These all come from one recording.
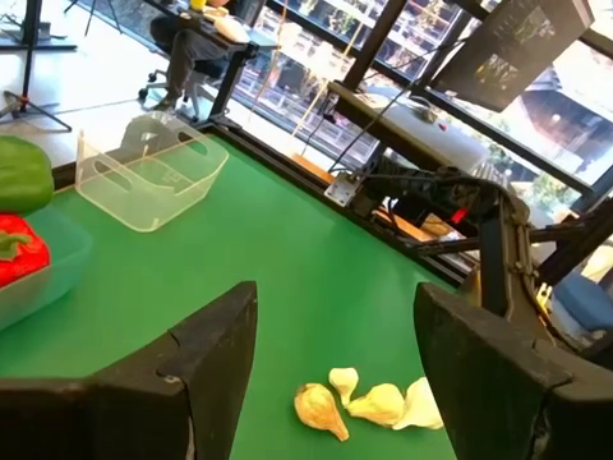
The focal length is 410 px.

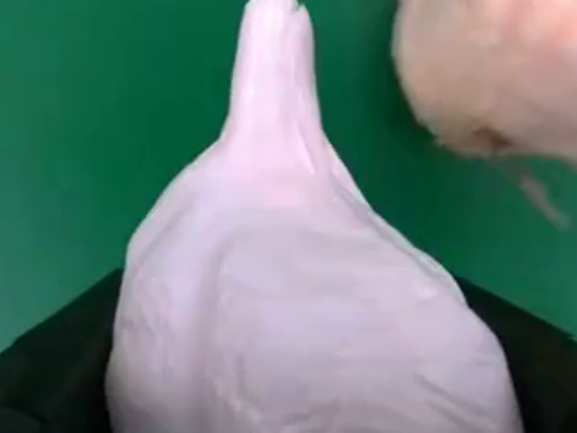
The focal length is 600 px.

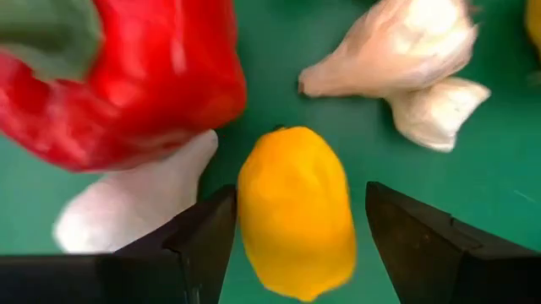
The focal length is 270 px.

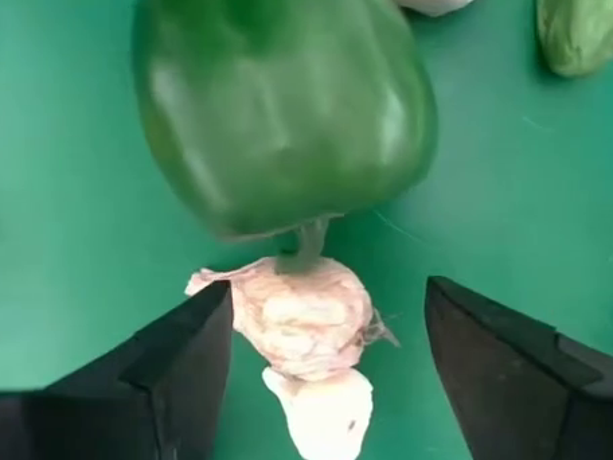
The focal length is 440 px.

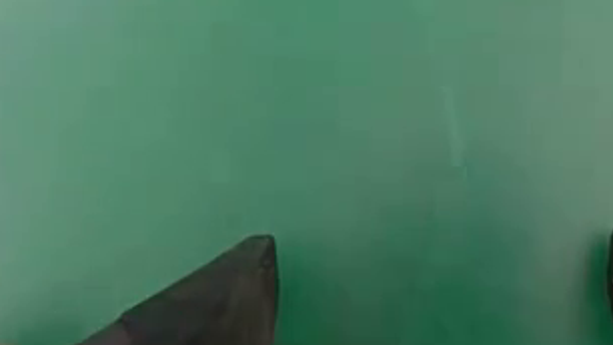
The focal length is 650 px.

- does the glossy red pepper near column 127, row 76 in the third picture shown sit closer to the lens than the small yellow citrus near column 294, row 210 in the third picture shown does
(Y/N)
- Y
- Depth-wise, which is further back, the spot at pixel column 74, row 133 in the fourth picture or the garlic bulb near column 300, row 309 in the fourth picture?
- I think the spot at pixel column 74, row 133 in the fourth picture.
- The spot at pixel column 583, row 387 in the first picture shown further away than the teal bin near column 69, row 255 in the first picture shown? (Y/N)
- N
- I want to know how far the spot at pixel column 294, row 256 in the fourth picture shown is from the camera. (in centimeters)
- That's 15.1 cm.
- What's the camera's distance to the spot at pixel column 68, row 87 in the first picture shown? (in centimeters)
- It's about 249.7 cm away.
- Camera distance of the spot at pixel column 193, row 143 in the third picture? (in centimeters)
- The camera is 11.7 cm from the spot at pixel column 193, row 143 in the third picture.
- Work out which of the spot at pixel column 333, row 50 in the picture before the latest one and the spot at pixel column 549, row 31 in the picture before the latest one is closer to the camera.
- Should be the spot at pixel column 333, row 50 in the picture before the latest one.
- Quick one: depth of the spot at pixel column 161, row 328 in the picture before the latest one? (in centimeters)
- Depth: 7.7 cm.
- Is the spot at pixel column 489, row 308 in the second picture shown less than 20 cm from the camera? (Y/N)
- Y
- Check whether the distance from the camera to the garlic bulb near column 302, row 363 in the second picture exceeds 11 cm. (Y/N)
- N
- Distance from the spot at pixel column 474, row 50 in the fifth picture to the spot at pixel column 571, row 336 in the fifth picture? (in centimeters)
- That's roughly 5.6 cm.
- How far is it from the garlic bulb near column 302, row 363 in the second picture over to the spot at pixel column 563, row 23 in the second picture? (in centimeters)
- I get 4.9 cm.
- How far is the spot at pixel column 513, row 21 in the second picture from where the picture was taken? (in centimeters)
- Maybe 7.5 cm.
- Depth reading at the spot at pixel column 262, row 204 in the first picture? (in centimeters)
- Depth: 74.2 cm.
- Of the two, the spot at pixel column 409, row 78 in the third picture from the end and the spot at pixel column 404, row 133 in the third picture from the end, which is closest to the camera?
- The nearer one is the spot at pixel column 409, row 78 in the third picture from the end.
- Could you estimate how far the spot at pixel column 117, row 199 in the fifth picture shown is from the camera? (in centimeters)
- Its depth is about 13.3 cm.
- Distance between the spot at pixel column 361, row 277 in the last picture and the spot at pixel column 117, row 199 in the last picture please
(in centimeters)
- Around 5.1 cm.
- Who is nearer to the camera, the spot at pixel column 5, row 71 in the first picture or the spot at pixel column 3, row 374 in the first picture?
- Pretty sure it's the spot at pixel column 3, row 374 in the first picture.
